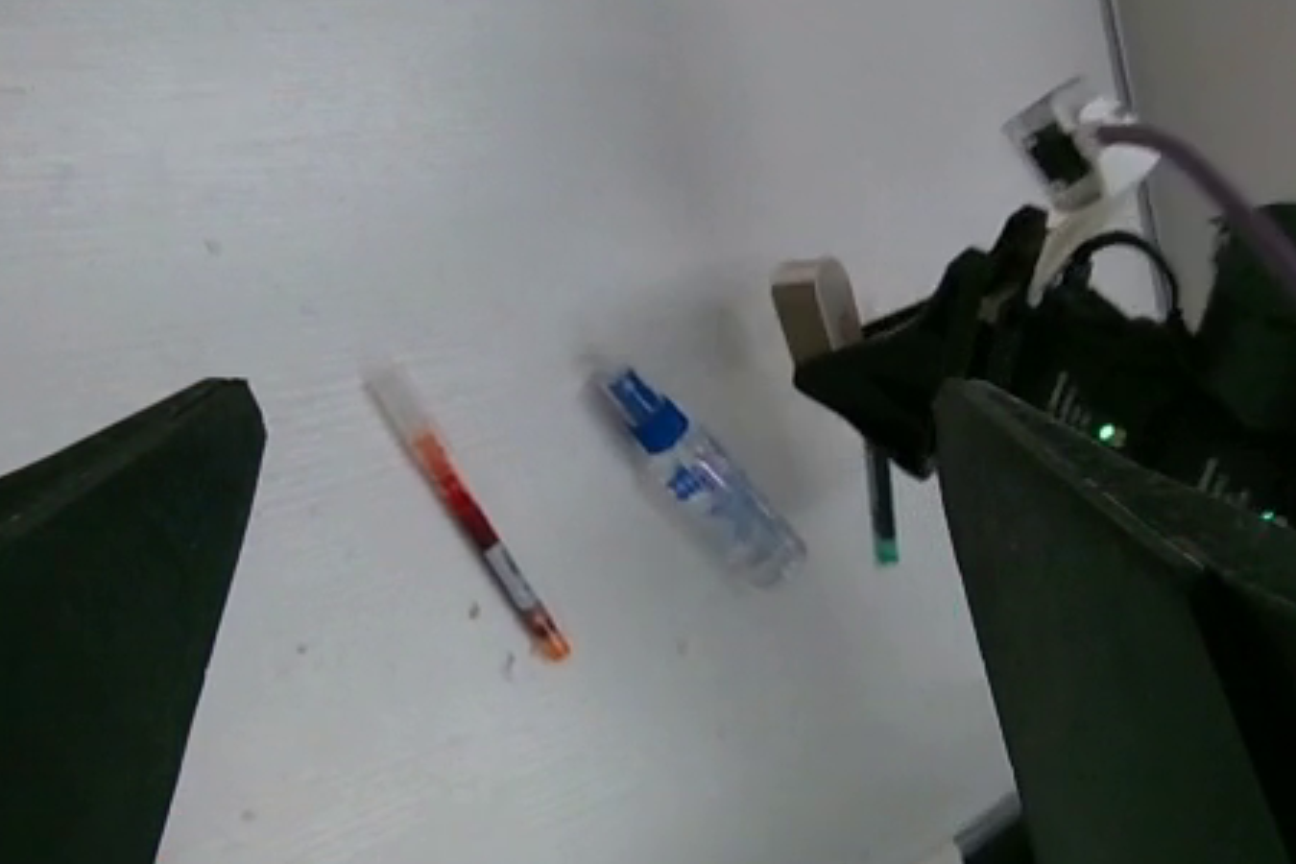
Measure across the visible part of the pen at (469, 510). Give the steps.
Physical span ~ 14.1 cm
Edges: (376, 368), (564, 655)
Span in pixels = sqrt((564 - 376)**2 + (655 - 368)**2) = 343 px
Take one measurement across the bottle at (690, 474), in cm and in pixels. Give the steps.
Physical span ~ 3.5 cm
Edges: (664, 498), (720, 448)
Span in pixels = sqrt((720 - 664)**2 + (498 - 448)**2) = 75 px
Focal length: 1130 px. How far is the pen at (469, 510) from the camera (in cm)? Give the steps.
Depth = focal length * physical span / span in pixels = 1130 * 14.1 / 343 = 46.5 cm
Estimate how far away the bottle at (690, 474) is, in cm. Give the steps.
Depth = focal length * physical span / span in pixels = 1130 * 3.5 / 75 = 52.7 cm
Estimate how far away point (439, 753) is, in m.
0.431
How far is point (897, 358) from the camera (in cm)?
46.0
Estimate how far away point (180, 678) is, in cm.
12.5
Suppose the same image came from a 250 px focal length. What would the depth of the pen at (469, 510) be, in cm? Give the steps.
Depth = focal length * physical span / span in pixels = 250 * 14.1 / 343 = 10.3 cm
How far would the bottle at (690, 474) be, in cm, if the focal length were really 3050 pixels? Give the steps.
Depth = focal length * physical span / span in pixels = 3050 * 3.5 / 75 = 142.3 cm
